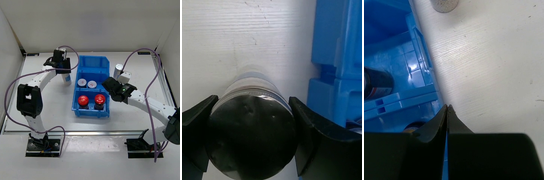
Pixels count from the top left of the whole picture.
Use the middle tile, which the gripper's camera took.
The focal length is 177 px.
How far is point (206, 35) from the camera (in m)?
0.26
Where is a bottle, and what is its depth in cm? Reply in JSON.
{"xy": [251, 144], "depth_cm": 10.3}
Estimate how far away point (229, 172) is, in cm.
10.6
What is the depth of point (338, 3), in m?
0.18
